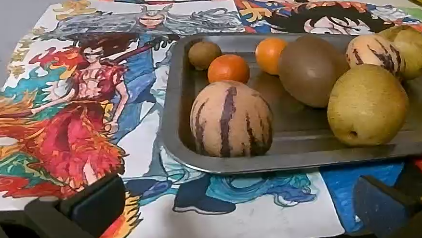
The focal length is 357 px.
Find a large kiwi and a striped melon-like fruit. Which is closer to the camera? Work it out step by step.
Large kiwi: pixel (309, 71), depth ~ 25.9 cm
Striped melon-like fruit: pixel (231, 119), depth ~ 20.0 cm
Comparison: 20.0 < 25.9
Answer: striped melon-like fruit
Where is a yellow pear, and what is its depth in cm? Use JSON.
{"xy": [367, 105], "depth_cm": 20.5}
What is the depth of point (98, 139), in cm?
23.6
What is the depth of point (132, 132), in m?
0.247
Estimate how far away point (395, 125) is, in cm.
20.5
